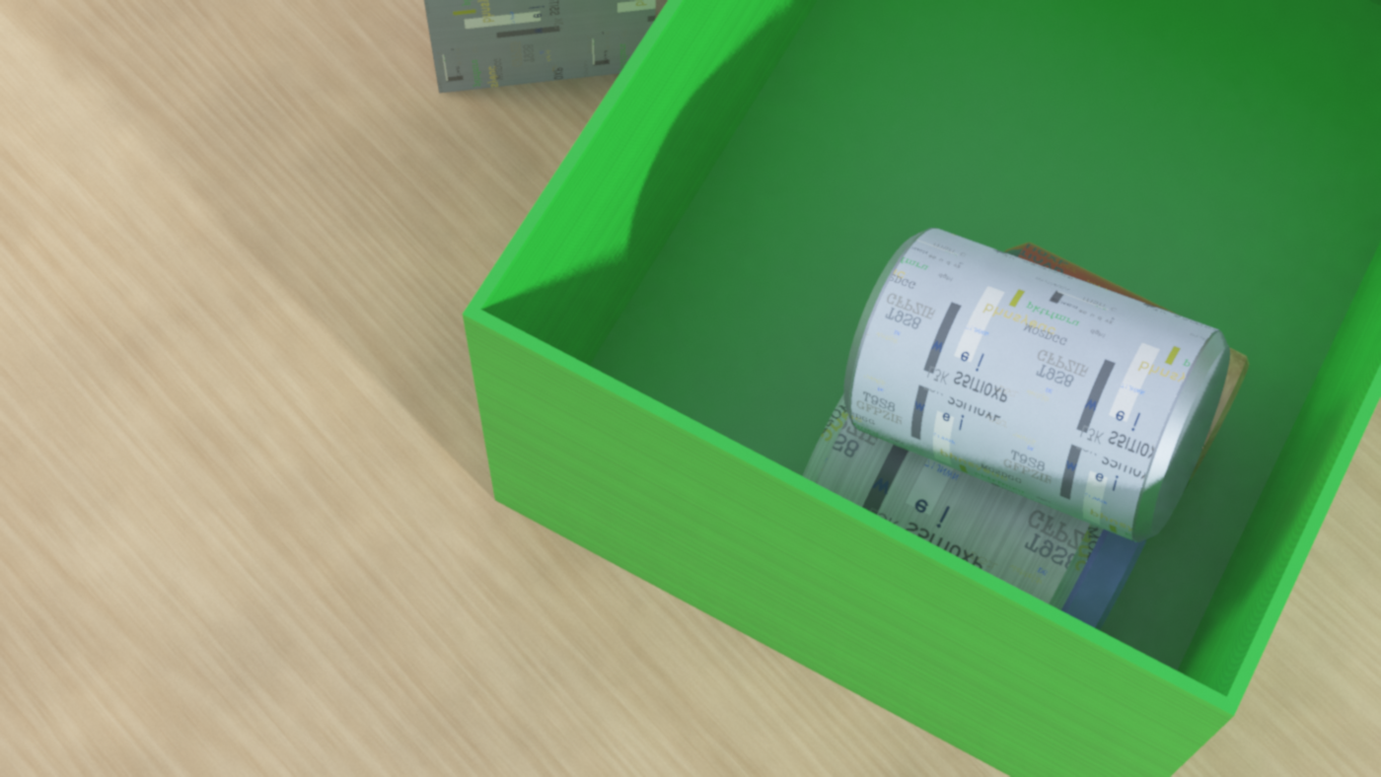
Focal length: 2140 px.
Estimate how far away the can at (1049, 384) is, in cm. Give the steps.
Real span ≈ 12.1 cm
Edges: (864, 310), (1202, 446)
Span in the image = √((1202 − 864)² + (446 − 310)²) = 364 px
Depth = focal length × real span / span in the image = 2140 × 12.1 / 364 = 71.1 cm
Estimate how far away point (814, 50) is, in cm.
89.6
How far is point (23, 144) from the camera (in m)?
0.873
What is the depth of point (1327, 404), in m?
0.753
